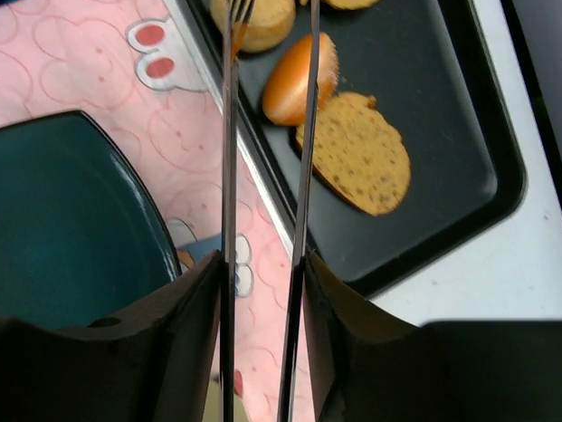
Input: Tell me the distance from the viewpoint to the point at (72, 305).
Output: 27.1 centimetres.
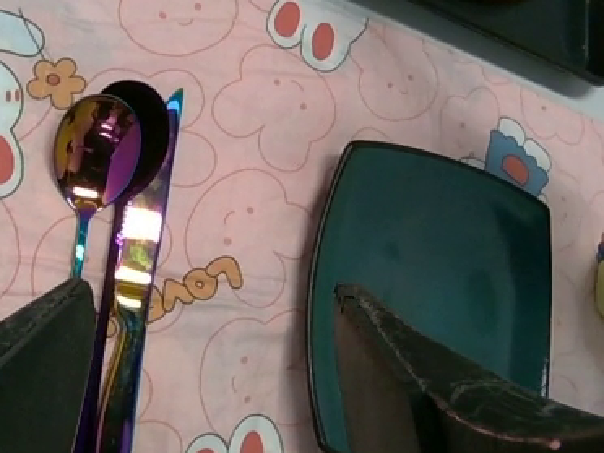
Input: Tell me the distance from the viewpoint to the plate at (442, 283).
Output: 38.9 centimetres.
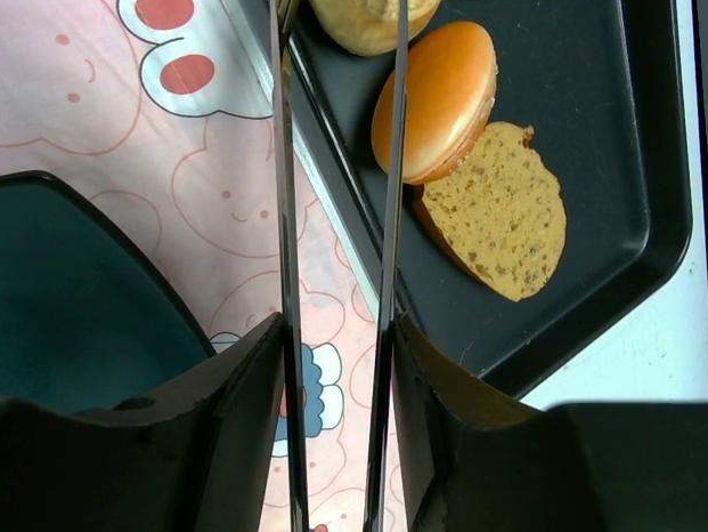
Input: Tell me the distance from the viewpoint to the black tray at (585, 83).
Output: 28.7 centimetres.
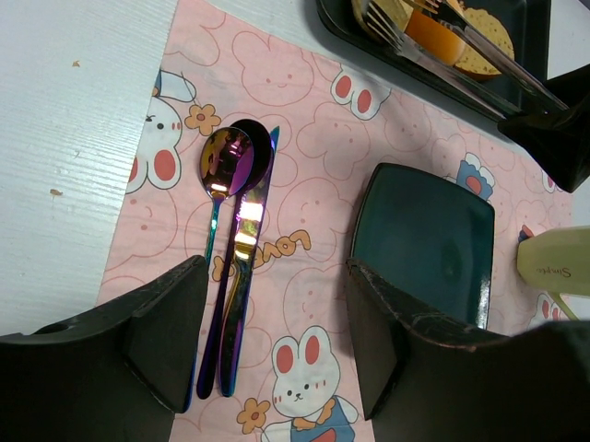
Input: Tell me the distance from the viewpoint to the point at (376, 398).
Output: 9.4 centimetres.
